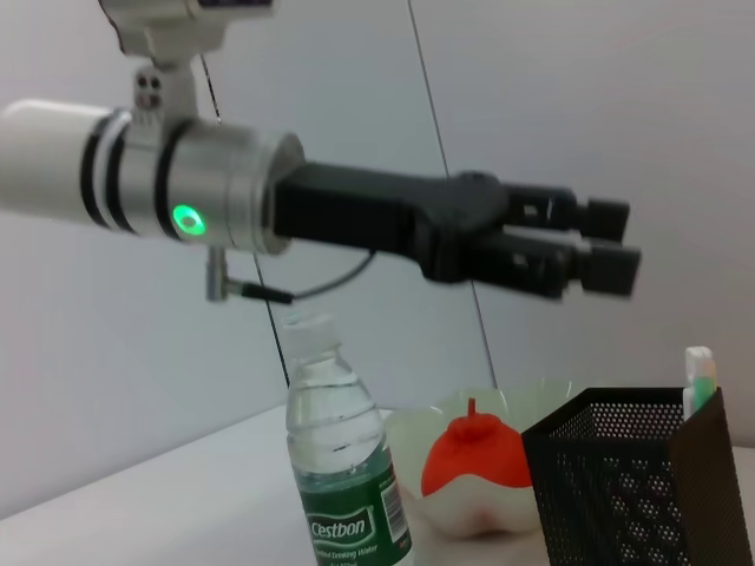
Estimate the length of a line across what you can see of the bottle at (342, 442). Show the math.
True size ≈ 5.6 cm
Edges: (290, 455), (383, 433)
Size in pixels = √((383 − 290)² + (455 − 433)²) = 96 px
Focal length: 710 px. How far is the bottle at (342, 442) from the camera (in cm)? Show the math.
Distance = focal length × true size / size in pixels = 710 × 5.6 / 96 = 41.4 cm
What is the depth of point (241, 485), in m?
0.715
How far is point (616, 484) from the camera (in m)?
0.318
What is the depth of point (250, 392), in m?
0.987
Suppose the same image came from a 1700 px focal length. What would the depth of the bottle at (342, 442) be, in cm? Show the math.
Distance = focal length × true size / size in pixels = 1700 × 5.6 / 96 = 99.2 cm
